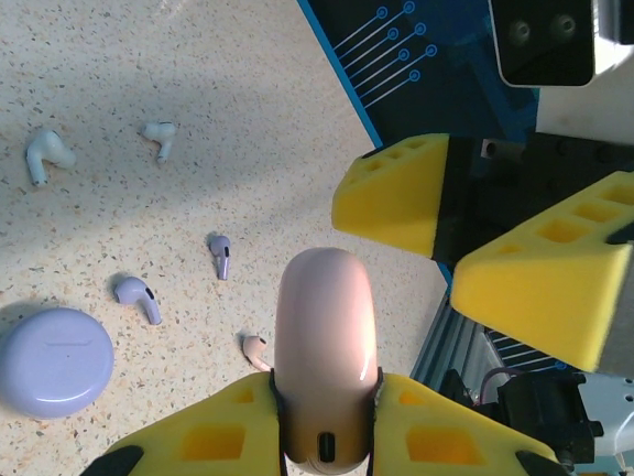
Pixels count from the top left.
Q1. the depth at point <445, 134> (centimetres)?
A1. 19.0 centimetres or so.

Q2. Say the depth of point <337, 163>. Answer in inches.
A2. 21.2 inches, roughly.

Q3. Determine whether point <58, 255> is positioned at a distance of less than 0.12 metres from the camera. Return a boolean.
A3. false

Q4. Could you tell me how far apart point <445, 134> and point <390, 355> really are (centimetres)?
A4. ~31.7 centimetres

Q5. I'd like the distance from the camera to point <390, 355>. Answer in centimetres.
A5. Depth: 45.6 centimetres.

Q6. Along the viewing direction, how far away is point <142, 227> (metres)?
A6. It's about 0.275 metres away.

